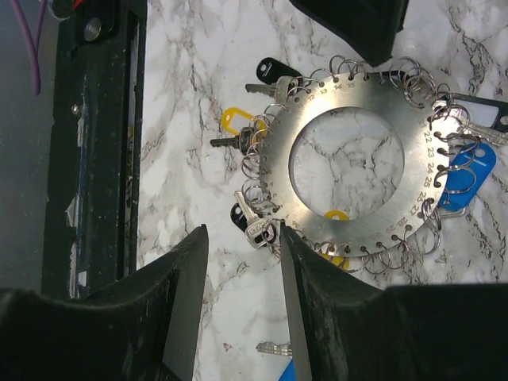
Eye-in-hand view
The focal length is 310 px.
Q1. Suppose the lens faces south horizontally: is the yellow-capped key seen at 341,216 more to the west or east of the image centre?
A1. west

Q2. If the image is read out row by row starting from the top, is the yellow-capped key seen at 341,216 reached before the silver key seen at 275,90?
A2. no

